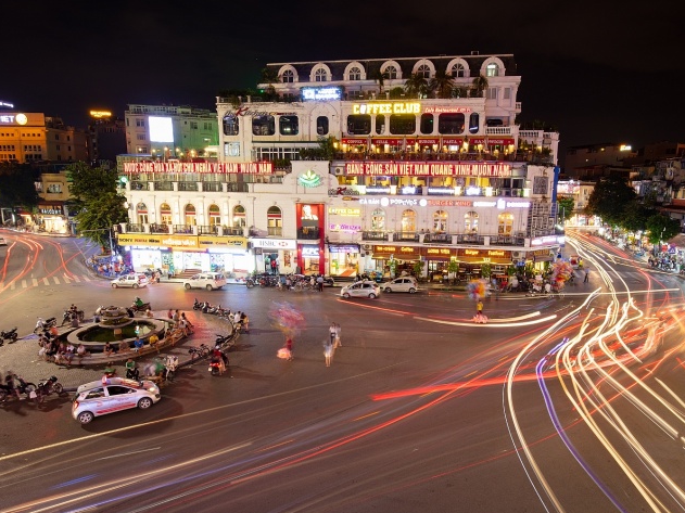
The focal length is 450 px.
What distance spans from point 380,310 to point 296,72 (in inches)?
1177

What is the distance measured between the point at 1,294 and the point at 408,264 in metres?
33.4

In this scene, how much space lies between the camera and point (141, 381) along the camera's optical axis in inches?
740

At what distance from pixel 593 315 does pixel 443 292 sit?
458 inches

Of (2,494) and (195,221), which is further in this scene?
(195,221)

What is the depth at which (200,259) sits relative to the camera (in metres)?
44.5

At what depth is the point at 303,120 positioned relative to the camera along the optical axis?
46235mm

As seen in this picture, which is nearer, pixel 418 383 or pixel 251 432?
pixel 251 432

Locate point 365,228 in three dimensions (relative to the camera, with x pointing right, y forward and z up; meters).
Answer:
(2.21, 41.63, 2.59)

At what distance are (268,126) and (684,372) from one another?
4103cm

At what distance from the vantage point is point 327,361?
21702 mm

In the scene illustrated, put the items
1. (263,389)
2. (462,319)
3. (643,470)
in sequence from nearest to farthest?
(643,470)
(263,389)
(462,319)

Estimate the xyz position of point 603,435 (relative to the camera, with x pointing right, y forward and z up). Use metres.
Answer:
(8.95, 14.51, -6.15)

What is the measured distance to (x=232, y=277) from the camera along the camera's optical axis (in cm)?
4328

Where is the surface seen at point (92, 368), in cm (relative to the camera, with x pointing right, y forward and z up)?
(-1175, 2248, -533)

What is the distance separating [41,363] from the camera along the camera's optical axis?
75.6 feet

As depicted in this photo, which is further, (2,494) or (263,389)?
(263,389)

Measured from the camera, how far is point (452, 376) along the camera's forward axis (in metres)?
19.7

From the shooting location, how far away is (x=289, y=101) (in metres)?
46.4

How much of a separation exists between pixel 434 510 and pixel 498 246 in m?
30.0

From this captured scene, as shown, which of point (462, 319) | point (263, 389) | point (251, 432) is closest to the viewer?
point (251, 432)

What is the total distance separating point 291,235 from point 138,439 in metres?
28.0

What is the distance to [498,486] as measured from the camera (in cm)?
1212
